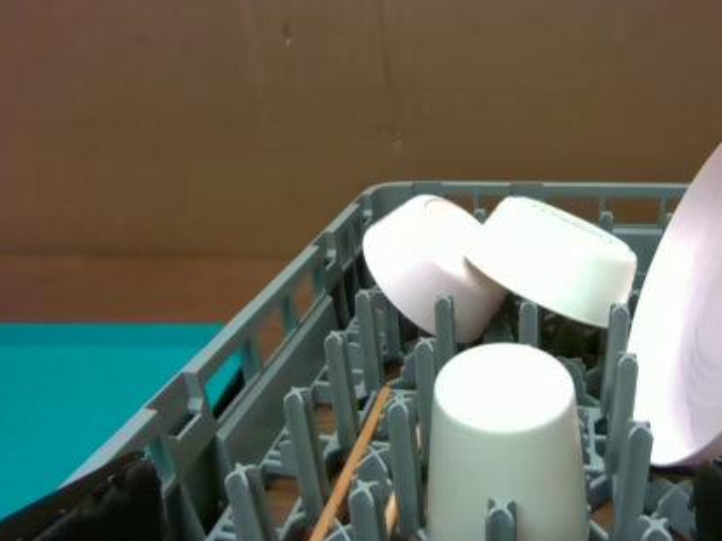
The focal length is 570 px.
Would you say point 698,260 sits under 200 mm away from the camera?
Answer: no
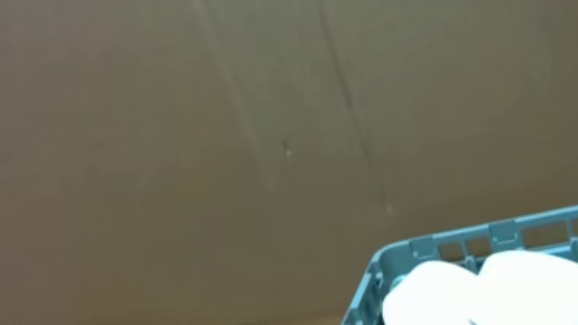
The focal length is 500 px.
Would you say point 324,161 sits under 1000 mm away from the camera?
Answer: yes
